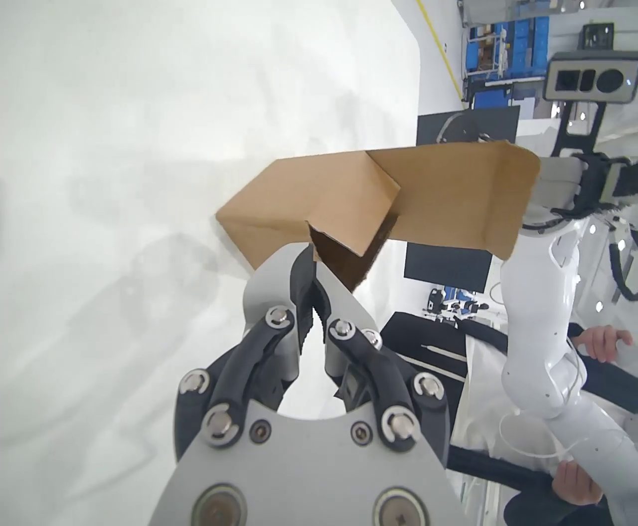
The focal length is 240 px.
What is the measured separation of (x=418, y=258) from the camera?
3.736 feet

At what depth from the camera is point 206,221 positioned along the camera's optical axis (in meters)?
0.163

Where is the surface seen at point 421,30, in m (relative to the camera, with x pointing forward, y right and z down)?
(2.461, 1.236, -2.639)

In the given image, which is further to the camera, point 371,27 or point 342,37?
point 371,27

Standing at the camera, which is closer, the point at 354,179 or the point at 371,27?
the point at 354,179

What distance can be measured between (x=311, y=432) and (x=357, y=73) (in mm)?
369

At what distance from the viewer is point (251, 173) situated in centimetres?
18.8

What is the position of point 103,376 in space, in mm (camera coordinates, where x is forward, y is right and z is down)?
(125, -115, 61)

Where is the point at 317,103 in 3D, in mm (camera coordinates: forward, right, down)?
(237, 6, -166)

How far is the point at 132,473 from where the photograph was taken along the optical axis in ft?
0.465

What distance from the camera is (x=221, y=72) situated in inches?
6.04

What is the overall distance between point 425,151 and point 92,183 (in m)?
0.181

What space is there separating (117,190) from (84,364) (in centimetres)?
9.3

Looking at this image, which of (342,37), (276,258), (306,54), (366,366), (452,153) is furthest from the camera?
(342,37)

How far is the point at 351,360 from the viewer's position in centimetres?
7.5

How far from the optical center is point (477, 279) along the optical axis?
1.022m

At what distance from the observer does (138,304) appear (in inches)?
5.32

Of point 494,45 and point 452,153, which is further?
point 494,45

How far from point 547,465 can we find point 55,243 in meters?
0.911

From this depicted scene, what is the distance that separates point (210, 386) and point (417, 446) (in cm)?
5.6

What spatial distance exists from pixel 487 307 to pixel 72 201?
295.14 inches

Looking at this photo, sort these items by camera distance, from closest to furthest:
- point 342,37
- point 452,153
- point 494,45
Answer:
1. point 452,153
2. point 342,37
3. point 494,45

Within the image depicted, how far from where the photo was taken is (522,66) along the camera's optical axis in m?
4.683
